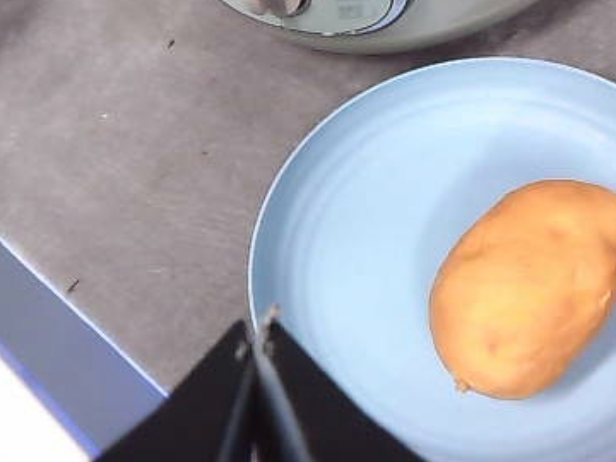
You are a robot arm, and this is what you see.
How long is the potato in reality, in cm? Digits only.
9.1
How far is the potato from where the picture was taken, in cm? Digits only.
27.8
